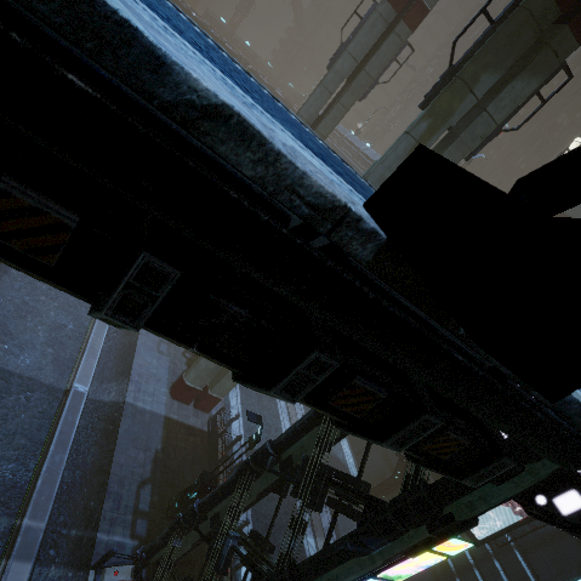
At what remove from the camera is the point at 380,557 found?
637cm

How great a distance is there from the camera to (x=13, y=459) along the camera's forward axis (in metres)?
11.6

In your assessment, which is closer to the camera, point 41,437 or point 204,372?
point 41,437

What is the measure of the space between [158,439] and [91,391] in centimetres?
357

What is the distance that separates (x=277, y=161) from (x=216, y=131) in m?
0.18

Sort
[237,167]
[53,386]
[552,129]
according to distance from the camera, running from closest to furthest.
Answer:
[237,167], [53,386], [552,129]

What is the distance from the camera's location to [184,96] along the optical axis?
0.96 m

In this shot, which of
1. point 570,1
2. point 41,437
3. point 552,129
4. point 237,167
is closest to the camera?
point 237,167

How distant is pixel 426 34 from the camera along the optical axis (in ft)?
259

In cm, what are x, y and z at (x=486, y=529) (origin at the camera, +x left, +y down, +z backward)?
(-827, 1021, -1661)

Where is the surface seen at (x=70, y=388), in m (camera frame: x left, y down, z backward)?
(8.48, 3.79, -14.03)

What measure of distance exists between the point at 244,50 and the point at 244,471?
86910 millimetres

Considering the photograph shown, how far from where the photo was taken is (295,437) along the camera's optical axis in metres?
8.35

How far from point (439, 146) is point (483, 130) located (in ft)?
4.03

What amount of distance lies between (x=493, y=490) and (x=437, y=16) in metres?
92.6

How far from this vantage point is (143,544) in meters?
11.4

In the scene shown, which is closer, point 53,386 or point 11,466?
point 11,466

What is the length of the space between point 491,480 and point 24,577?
11584mm

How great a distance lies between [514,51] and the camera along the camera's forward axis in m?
11.6

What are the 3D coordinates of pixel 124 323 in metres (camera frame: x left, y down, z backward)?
(1.03, 0.21, -2.30)

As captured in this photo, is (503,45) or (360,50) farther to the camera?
(360,50)

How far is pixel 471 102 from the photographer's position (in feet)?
39.8

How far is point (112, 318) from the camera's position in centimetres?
227
